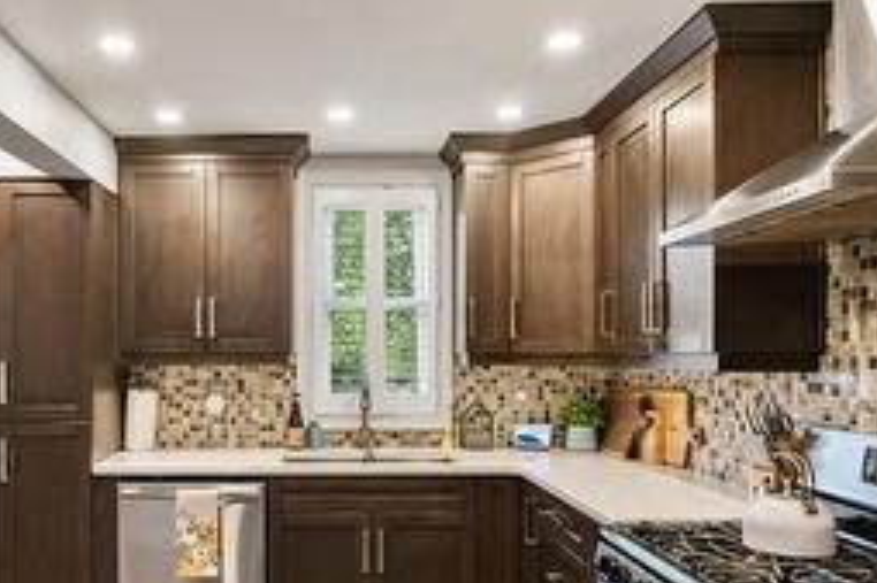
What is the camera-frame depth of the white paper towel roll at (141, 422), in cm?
416.8
